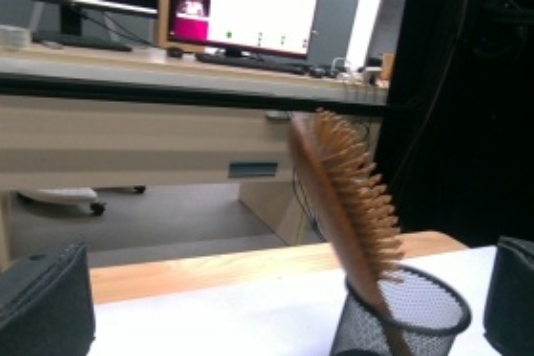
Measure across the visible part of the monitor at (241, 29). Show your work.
Actual size ≈ 59.7 cm
Opposite edges: (169, 29), (311, 29)
Size in the image = 311 − 169 = 142 px
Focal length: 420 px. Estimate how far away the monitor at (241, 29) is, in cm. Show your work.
Depth = focal length × actual size / size in the image = 420 × 59.7 / 142 = 176.6 cm
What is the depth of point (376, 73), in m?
1.721
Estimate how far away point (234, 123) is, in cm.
149.8
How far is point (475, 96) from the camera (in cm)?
141.7
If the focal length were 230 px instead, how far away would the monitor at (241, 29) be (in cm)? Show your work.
Depth = focal length × actual size / size in the image = 230 × 59.7 / 142 = 96.7 cm
